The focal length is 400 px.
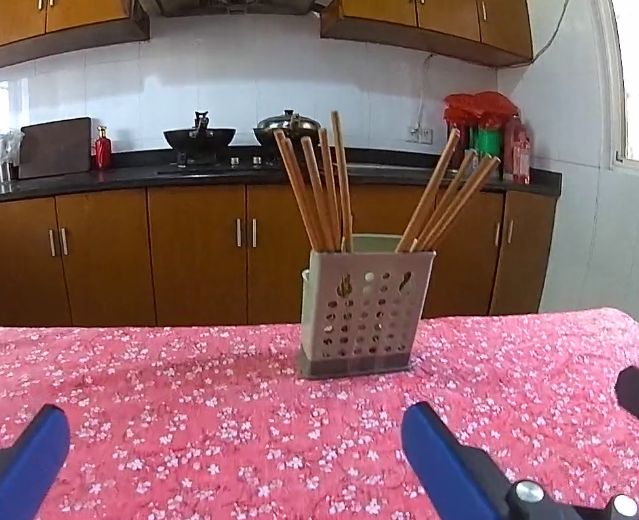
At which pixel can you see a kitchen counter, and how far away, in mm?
[109,178], 1450 mm

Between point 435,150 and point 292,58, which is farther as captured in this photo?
point 435,150

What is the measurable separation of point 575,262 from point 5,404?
210.7 centimetres

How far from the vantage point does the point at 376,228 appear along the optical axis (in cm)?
162.5

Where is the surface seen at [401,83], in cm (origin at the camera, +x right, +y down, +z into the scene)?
(48.6, -96.2, 204.6)

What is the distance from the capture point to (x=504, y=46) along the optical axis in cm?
174.1

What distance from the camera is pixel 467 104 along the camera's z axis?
6.498ft

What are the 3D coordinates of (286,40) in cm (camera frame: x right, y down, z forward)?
(-11.9, -113.4, 186.2)

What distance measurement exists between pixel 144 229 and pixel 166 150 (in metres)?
0.630

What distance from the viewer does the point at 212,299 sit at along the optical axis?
155.0 cm

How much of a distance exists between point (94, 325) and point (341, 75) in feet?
5.610

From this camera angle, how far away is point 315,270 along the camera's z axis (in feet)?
1.252

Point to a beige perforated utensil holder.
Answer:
(365, 316)

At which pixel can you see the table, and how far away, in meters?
(174, 493), 0.242 meters

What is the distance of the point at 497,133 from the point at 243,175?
1398 millimetres

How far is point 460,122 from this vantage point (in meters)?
2.017

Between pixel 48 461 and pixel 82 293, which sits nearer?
pixel 48 461

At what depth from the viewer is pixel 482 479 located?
0.076 meters

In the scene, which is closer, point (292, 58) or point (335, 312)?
point (335, 312)

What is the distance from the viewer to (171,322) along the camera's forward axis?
1.536 meters
